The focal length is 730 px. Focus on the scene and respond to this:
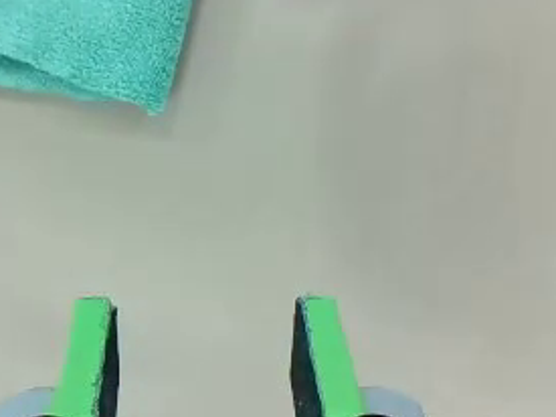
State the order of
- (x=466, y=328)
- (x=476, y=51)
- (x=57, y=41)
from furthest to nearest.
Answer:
(x=466, y=328), (x=476, y=51), (x=57, y=41)

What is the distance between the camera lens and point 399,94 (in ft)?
1.210

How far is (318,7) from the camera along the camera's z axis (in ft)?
1.175

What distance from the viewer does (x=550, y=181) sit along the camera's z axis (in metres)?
0.381

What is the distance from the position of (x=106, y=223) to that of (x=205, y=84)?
0.296 feet

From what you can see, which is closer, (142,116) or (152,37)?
(152,37)

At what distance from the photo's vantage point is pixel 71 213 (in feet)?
1.236

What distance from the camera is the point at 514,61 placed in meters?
0.367

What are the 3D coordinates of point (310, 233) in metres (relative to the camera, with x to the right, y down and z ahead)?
(0.017, 0.013, 0.383)

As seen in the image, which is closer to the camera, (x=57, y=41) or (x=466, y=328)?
(x=57, y=41)

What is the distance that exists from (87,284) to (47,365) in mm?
56

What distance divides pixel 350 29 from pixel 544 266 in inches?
6.63

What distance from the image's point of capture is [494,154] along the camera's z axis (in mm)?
377

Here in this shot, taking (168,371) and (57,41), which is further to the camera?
(168,371)

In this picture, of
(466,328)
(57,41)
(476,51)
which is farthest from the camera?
(466,328)

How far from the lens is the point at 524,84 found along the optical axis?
1.213ft

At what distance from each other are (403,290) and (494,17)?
0.151 meters

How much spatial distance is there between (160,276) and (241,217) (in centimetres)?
5.4

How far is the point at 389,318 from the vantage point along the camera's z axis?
0.394 metres

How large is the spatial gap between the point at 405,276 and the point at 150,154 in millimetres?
149

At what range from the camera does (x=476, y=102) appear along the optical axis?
37.1 centimetres

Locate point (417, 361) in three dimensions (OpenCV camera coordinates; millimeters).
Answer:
(79, 85, 401)

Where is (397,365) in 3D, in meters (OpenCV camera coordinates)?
(0.067, 0.087, 0.401)
